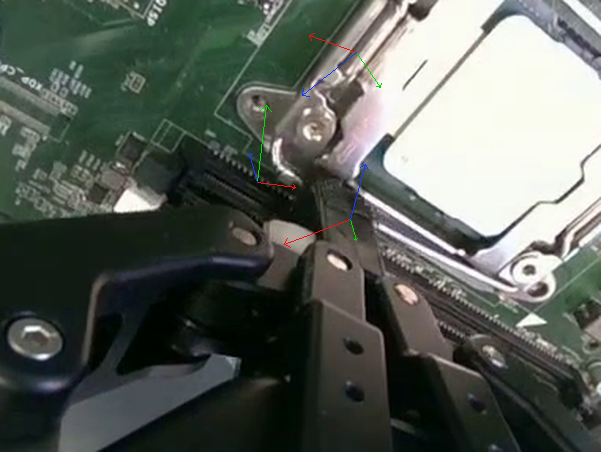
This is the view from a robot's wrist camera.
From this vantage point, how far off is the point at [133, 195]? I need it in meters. Depth: 0.14 m.
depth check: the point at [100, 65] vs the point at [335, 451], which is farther The point at [100, 65] is more distant.
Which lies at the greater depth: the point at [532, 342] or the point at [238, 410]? The point at [532, 342] is further.
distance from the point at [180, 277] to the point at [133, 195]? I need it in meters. roughly 0.05 m
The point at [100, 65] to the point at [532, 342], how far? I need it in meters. I get 0.14 m.
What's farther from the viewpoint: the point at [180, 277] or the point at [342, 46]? I'd go with the point at [342, 46].
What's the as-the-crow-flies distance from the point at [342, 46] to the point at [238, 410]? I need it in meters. My estimate is 0.08 m.
